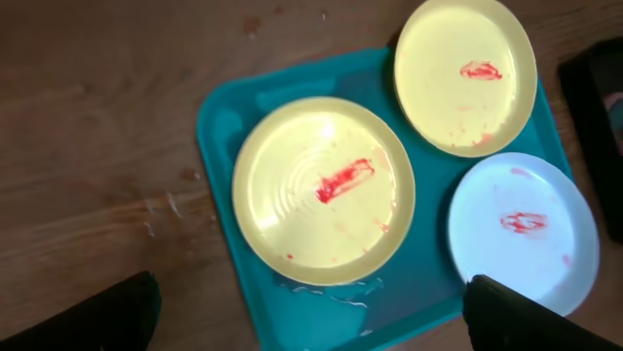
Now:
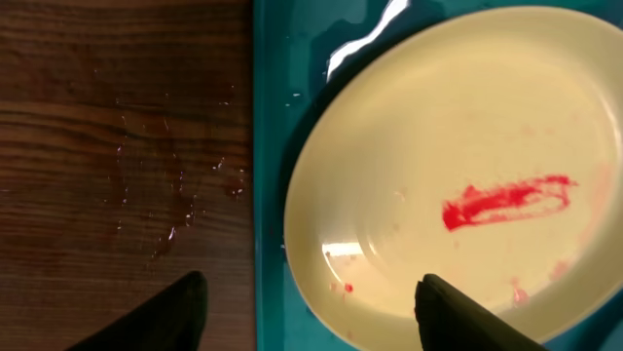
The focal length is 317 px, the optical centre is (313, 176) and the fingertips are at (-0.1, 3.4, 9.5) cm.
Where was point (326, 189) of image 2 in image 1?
[253, 202]
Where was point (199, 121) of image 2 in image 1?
[184, 193]
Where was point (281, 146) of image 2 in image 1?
[226, 192]
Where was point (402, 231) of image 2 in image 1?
[301, 212]
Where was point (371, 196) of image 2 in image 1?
[277, 198]
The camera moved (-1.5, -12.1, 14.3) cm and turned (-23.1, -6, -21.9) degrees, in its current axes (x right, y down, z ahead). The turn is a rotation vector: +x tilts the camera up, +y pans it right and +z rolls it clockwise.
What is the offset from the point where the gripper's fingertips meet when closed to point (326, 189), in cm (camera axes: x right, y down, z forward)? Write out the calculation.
Match in image 1: (253, 202)
Lens distortion: small
Corrected for the turn = (253, 202) rotated by (23.1, 6, 21.9) degrees = (303, 54)
Parallax in y = 54 - 189 = -135 px
Pixels from centre = 54 - 176 = -122 px
Depth = (focal length · move down - pixels from centre · move ahead) / parallax = (317 · (-12.1) - (-122) · 14.3) / (-135) = (-3835.7 - (-1744.6)) / (-135) = -2091.1 / (-135) = 15.5 cm
Right of the camera = (x - centre x) · depth / focal length = (326 - 313) · 15.5 / 317 = 0.6 cm
Down from the camera = (y - centre y) · depth / focal length = (189 - 176) · 15.5 / 317 = 0.6 cm
From the fingertips = (right, down, depth) - fingertips = (0.6, 0.6, 15.5) - (-0.1, 3.4, 9.5) = (0.7, -2.8, 6.0) cm
Would closing now pinch that exact spot? no
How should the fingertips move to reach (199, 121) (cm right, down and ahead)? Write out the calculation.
Match in image 1: (184, 193)
Lens distortion: small
Corrected for the turn = (184, 193) rotated by (23.1, 6, 21.9) degrees = (239, 18)
Parallax in y = 18 - 121 = -103 px
Pixels from centre = 18 - 176 = -158 px
Depth = (focal length · move down - pixels from centre · move ahead) / parallax = (317 · (-12.1) - (-158) · 14.3) / (-103) = (-3835.7 - (-2259.4)) / (-103) = -1576.3 / (-103) = 15.3 cm
Right of the camera = (x - centre x) · depth / focal length = (199 - 313) · 15.3 / 317 = -5.5 cm
Down from the camera = (y - centre y) · depth / focal length = (121 - 176) · 15.3 / 317 = -2.7 cm
From the fingertips = (right, down, depth) - fingertips = (-5.5, -2.7, 15.3) - (-0.1, 3.4, 9.5) = (-5.4, -6.1, 5.8) cm
Would closing now pinch that exact spot? no
